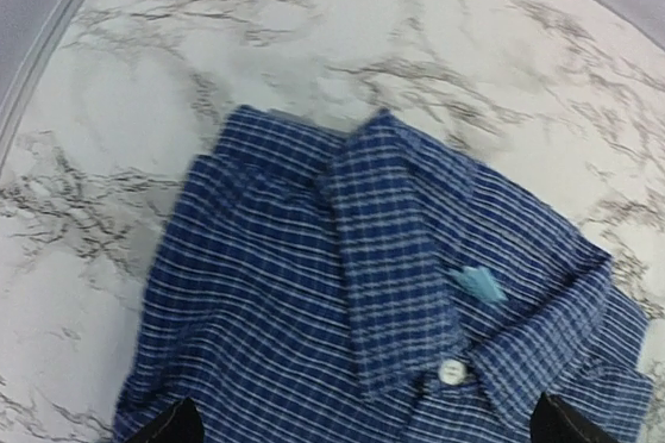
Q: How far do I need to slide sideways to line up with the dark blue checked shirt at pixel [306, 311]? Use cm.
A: left: 2.7 cm
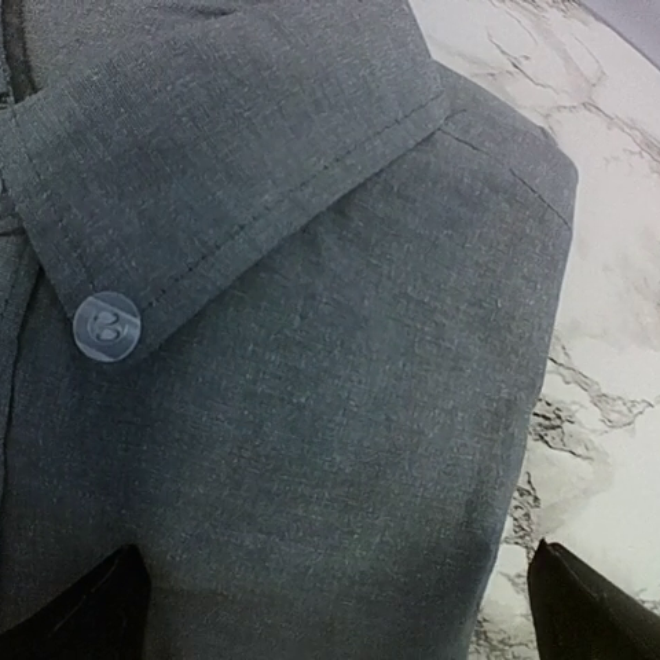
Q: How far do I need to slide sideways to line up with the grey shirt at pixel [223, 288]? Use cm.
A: left: 2.6 cm
